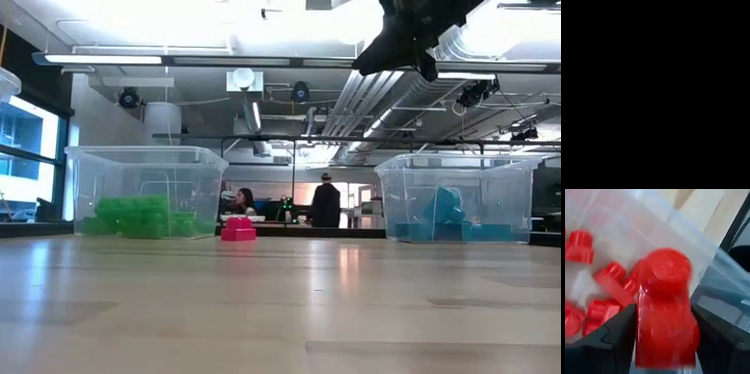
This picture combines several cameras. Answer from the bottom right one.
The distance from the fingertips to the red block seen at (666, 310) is 3 cm.
